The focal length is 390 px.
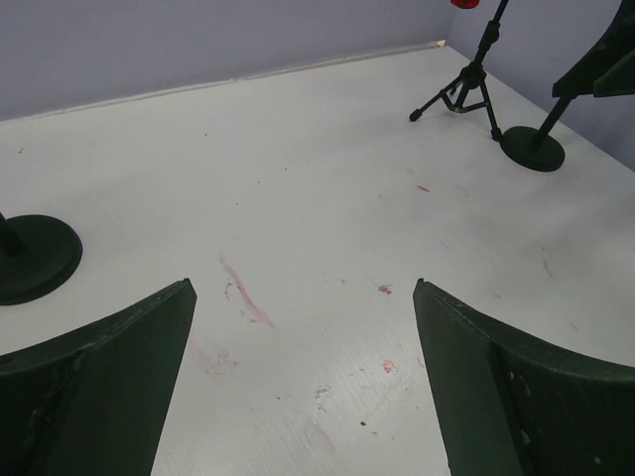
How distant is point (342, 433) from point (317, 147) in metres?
0.409

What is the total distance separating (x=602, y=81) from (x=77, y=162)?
591 millimetres

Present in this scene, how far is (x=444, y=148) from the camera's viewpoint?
2.124 ft

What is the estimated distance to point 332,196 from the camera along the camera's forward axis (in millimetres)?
537

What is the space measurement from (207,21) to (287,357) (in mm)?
534

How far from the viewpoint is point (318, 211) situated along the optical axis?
515 millimetres

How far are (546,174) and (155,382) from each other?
0.695 m

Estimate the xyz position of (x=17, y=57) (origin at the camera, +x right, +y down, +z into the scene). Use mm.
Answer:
(-398, -245, 506)

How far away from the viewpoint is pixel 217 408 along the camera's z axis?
1.135ft

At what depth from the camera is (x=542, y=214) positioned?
1.885ft

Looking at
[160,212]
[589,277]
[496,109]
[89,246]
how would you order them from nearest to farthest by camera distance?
[89,246] → [160,212] → [589,277] → [496,109]

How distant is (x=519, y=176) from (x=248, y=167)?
0.433 m

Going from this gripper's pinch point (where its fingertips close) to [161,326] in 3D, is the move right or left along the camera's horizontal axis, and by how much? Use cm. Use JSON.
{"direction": "left", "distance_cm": 4.3}

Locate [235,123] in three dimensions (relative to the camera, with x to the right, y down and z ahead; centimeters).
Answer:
(-13.3, -18.8, 61.0)

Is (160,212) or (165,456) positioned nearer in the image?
(165,456)

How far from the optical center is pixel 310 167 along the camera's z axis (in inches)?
22.42

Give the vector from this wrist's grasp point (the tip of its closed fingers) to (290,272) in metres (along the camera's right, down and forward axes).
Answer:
(-0.028, 0.015, 0.300)

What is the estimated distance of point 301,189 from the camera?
0.536 m

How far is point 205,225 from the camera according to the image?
0.474 m

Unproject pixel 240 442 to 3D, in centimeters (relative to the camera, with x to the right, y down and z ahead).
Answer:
(-6.8, 17.2, 33.1)

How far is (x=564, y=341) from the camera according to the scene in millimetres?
441

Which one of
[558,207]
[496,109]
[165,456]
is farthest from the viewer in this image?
[496,109]

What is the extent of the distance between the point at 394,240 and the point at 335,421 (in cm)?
23.7

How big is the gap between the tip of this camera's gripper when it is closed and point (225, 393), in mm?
252

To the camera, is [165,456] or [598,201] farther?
[598,201]

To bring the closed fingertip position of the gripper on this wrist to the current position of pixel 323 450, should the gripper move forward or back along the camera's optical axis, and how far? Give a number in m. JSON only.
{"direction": "forward", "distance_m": 0.187}

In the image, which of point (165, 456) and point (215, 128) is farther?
point (215, 128)
